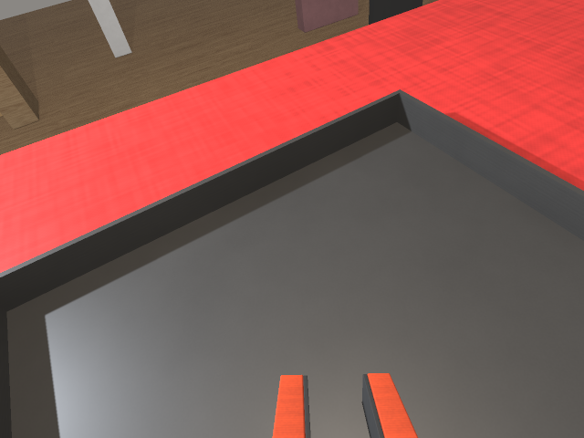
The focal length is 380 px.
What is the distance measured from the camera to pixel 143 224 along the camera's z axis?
21.1cm

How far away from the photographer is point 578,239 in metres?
0.18

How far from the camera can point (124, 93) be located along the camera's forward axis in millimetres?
2171

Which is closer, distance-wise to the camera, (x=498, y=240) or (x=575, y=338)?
(x=575, y=338)

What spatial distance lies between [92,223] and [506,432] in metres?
0.24

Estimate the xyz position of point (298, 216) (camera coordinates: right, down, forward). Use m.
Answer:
(0.004, -0.001, 0.219)

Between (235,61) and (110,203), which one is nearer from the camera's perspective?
(110,203)

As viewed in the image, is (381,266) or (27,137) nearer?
(381,266)

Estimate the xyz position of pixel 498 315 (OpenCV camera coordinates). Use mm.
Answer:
(89, 41, 165)

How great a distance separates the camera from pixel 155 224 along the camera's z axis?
21.5 cm

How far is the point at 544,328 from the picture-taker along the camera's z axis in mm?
158

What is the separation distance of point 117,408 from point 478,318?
157 millimetres

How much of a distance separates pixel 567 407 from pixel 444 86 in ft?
0.77

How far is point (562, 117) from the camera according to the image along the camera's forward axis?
25.3cm

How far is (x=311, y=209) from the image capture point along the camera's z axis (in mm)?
222

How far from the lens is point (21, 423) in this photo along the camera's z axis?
0.16 meters

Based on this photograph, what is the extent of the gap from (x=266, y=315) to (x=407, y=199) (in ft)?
0.34

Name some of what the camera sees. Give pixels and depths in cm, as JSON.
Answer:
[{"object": "tray", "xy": [314, 294], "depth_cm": 18.3}]
